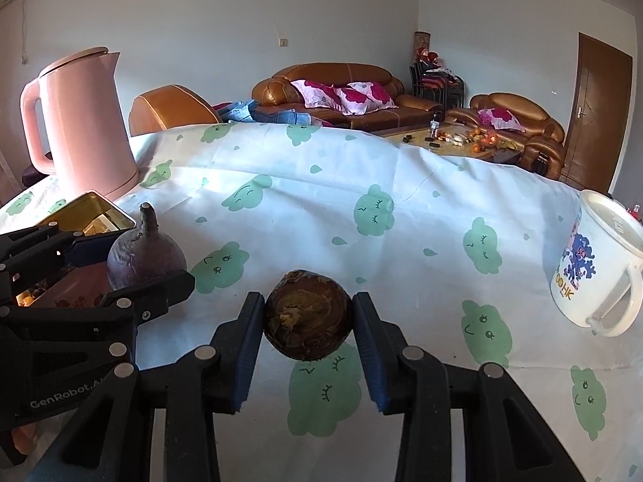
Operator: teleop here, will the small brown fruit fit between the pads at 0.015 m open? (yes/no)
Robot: no
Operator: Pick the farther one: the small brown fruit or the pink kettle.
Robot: Looks like the pink kettle.
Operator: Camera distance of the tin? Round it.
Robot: The camera is 0.27 m from the tin.
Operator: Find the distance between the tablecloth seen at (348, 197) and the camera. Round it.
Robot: I'd estimate 0.30 m.
